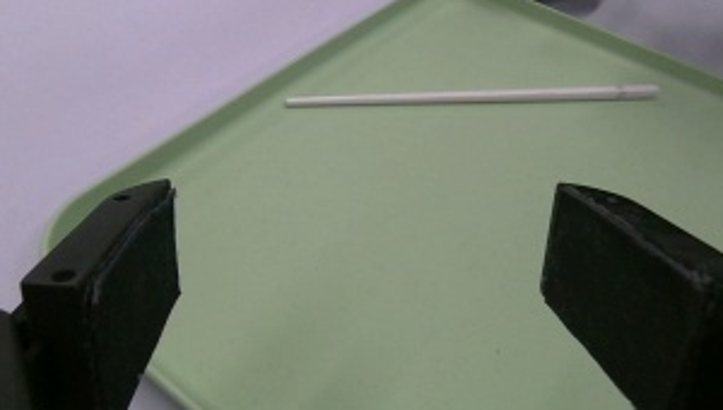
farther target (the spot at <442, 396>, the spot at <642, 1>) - the spot at <642, 1>
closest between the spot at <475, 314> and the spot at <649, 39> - the spot at <475, 314>
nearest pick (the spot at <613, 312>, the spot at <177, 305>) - the spot at <613, 312>
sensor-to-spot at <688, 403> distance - 7.7 cm
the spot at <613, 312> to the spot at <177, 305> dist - 14.9 cm
